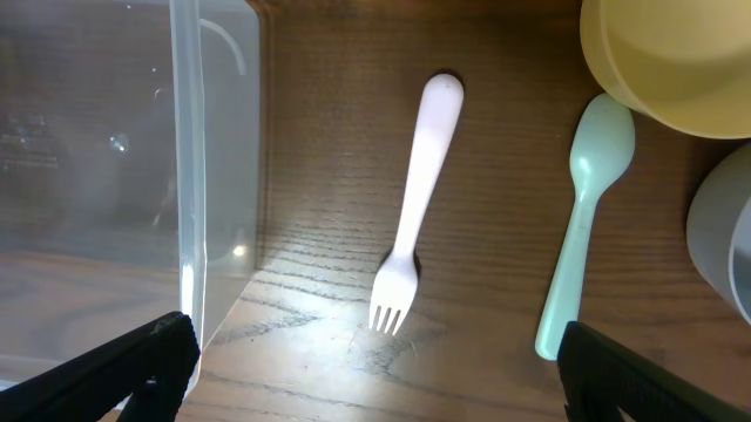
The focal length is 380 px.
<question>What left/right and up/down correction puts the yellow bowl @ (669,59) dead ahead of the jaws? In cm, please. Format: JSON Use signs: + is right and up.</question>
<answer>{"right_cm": 15.4, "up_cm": 6.1}</answer>
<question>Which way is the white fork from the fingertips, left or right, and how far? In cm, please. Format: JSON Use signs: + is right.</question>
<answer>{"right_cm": 2.3}</answer>
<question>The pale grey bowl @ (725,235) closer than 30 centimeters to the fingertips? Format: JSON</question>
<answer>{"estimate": true}</answer>
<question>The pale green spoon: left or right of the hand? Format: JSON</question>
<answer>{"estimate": "right"}</answer>
